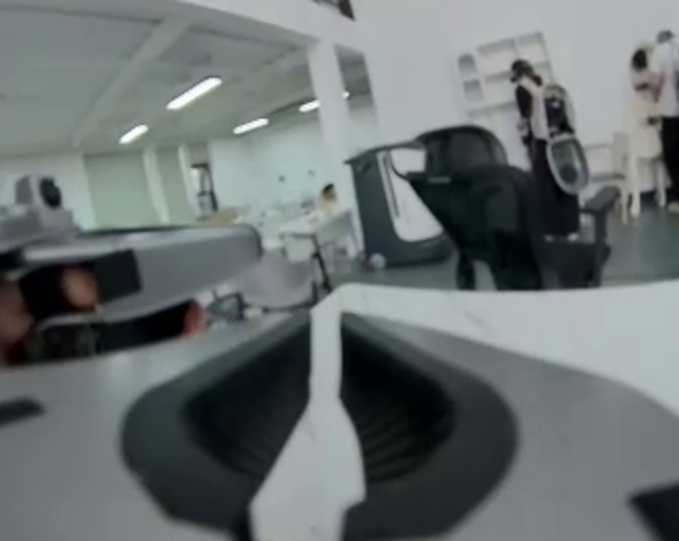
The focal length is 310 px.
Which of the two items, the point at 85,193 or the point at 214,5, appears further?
the point at 85,193

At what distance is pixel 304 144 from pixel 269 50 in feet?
9.25

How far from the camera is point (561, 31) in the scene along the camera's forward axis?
1978 millimetres

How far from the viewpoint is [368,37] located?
2.96 metres

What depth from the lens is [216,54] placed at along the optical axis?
272.4cm

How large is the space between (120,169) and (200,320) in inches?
268.93

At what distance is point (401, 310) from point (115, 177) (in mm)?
6640

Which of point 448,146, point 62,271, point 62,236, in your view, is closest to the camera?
point 62,271

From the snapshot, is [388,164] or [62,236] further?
[388,164]

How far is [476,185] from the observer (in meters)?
0.83

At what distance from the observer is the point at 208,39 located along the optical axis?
92.50 inches

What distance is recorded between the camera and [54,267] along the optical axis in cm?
9.7

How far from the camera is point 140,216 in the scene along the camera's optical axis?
5691mm

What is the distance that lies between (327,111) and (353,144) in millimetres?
448

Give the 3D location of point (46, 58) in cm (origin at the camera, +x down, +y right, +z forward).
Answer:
(-168.9, -272.5, 163.7)

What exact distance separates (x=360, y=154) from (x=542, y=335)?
2.27 metres

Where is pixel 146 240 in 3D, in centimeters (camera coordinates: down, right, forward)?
(-0.8, -8.0, 11.6)

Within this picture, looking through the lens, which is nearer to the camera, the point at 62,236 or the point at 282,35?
the point at 62,236

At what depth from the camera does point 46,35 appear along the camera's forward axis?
135.3cm

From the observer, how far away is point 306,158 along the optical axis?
593.8 centimetres

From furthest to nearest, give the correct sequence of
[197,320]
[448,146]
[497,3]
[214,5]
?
[497,3]
[214,5]
[448,146]
[197,320]

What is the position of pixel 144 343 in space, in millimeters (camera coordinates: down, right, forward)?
(48, -109, 165)

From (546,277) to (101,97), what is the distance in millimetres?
4690
